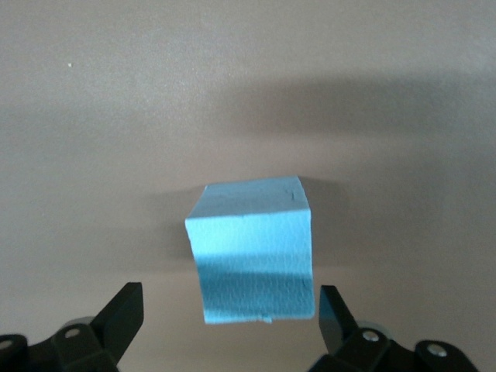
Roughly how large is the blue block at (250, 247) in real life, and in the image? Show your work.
True size ≈ 7.7 cm
Edges: (244, 181), (258, 319)
Size in pixels = √((258 - 244)² + (319 - 181)²) = 139 px
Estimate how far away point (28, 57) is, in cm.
17.6
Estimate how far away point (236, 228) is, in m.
0.14
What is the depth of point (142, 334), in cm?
22.8
